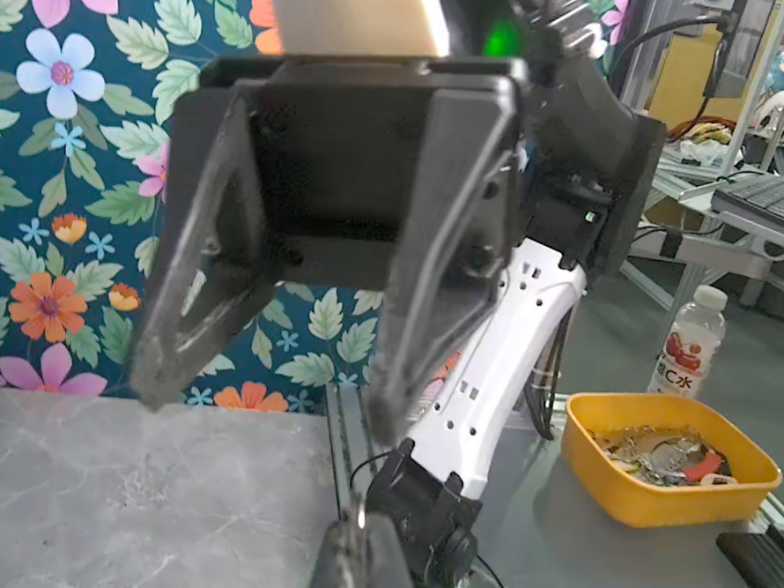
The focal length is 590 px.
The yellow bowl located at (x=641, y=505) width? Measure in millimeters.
Close to 264 millimeters.
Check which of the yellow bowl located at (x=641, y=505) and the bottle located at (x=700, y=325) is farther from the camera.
It's the bottle.
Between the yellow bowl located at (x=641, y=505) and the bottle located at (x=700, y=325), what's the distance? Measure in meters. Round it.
Approximately 0.31 meters.
